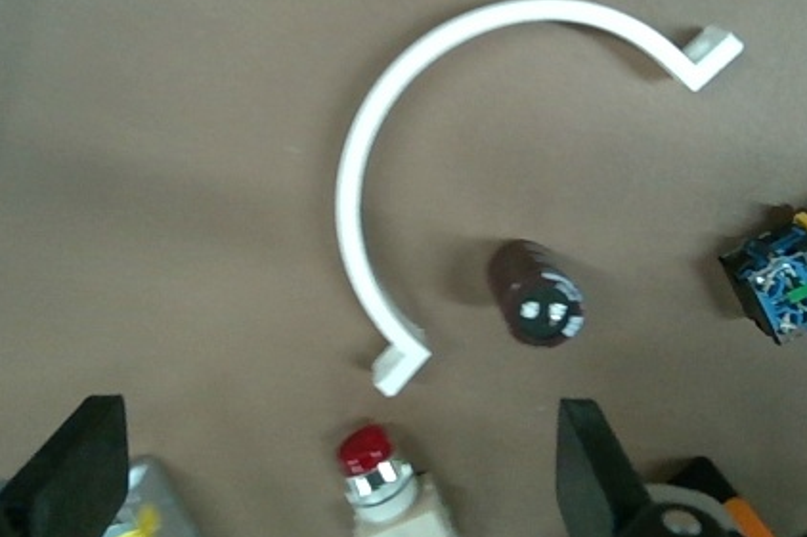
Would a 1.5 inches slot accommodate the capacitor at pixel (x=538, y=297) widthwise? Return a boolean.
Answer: true
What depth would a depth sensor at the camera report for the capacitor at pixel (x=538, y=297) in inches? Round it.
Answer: 11 inches
